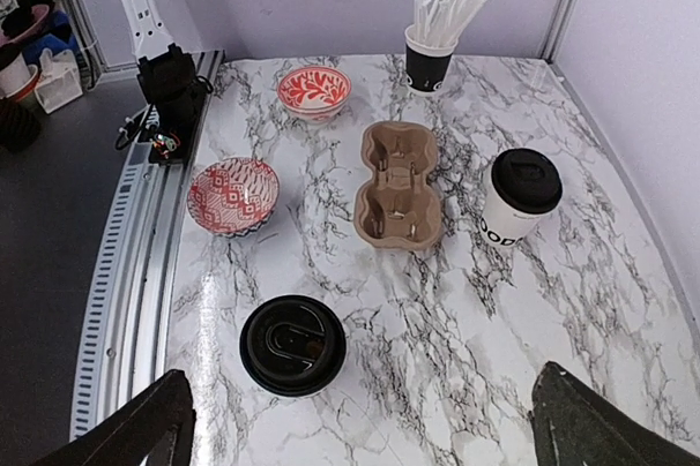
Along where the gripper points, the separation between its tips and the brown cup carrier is 402 millimetres.
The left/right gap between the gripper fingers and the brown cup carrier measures 52 millimetres to the right.
